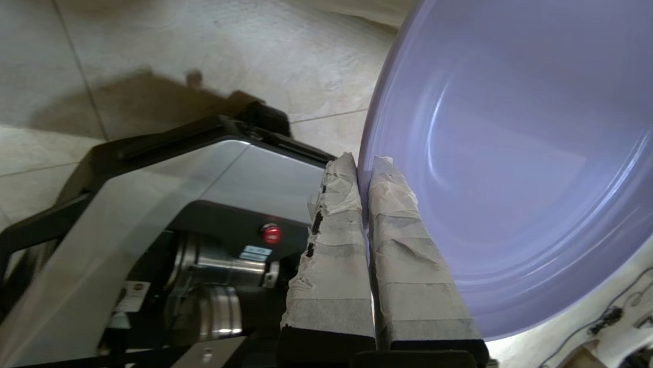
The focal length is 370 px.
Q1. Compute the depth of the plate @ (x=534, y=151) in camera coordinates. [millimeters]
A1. Approximately 176 millimeters.

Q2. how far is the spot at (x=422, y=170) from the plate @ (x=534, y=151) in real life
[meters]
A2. Approximately 0.064 meters.

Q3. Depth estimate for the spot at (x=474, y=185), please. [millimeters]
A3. The camera is 172 millimeters from the spot at (x=474, y=185).

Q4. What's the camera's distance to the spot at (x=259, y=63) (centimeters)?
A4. Depth: 63.7 centimeters.

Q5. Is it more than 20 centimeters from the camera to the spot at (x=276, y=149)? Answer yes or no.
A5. Yes

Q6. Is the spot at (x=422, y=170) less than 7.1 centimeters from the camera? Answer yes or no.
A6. No

